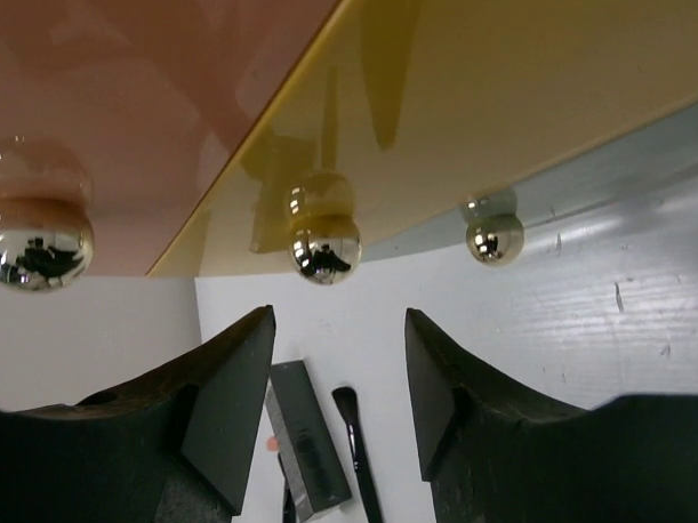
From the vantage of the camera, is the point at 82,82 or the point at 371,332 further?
the point at 371,332

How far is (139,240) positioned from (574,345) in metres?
0.19

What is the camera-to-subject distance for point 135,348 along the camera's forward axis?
89.8 cm

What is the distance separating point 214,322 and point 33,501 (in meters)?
0.80

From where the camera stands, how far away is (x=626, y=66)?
79mm

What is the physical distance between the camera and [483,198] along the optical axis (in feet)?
0.49

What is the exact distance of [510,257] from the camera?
17.5 centimetres

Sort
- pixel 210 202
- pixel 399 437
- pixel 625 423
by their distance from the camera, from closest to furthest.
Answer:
pixel 625 423 → pixel 210 202 → pixel 399 437

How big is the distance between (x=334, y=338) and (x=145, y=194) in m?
0.33

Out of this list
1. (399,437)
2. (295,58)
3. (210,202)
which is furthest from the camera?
(399,437)

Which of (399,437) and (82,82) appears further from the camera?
(399,437)

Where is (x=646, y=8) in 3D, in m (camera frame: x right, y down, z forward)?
(0.043, -0.037, 0.063)

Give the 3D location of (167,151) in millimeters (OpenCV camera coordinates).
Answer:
(-36, -22, 89)

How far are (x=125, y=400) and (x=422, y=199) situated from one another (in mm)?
100

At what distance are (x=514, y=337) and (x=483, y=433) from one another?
197mm

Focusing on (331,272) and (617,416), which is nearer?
(617,416)

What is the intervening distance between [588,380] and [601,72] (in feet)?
0.56

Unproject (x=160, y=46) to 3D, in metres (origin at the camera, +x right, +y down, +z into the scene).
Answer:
(-0.026, -0.030, 0.062)

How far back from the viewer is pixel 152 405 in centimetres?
6.9

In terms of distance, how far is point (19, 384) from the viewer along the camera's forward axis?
801 millimetres

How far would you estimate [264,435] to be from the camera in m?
0.61

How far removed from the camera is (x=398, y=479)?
34.6 centimetres

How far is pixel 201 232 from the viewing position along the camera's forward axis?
0.461 feet
